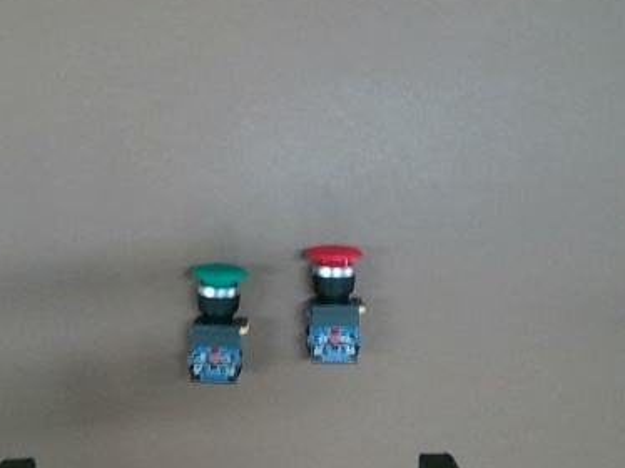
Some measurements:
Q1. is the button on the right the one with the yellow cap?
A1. No, its cap is red.

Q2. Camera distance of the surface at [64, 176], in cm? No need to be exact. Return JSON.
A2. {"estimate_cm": 45}

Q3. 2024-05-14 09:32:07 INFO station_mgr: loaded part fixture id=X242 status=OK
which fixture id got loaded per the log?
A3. X242

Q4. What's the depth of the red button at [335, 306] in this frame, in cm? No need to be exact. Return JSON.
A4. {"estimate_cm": 44}

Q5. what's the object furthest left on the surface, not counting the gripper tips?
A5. A green mushroom-head push button.

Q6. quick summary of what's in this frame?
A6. Two push-button switches, one green-capped and one red-capped, lie side by side on a plain grey-brown surface, with dark gripper tips at the bottom edge.

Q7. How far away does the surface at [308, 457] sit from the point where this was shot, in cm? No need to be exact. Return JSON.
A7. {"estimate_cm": 47}

